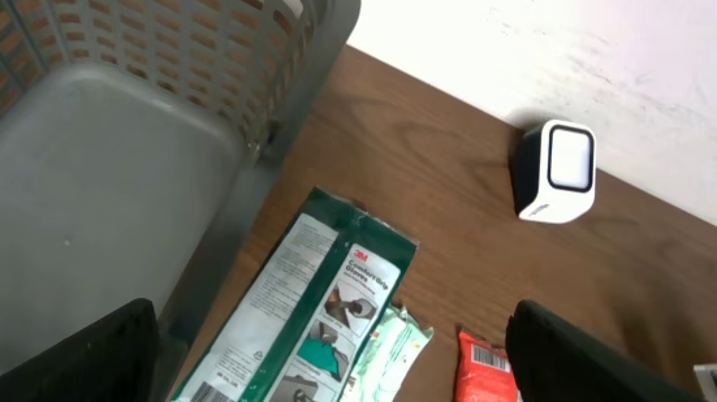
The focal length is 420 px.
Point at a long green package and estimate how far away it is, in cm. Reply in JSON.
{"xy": [307, 310], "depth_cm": 42.6}
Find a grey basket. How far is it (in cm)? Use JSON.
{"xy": [106, 94], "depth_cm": 45.1}
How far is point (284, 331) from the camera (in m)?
0.416
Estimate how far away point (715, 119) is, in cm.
52.7
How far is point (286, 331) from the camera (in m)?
0.416
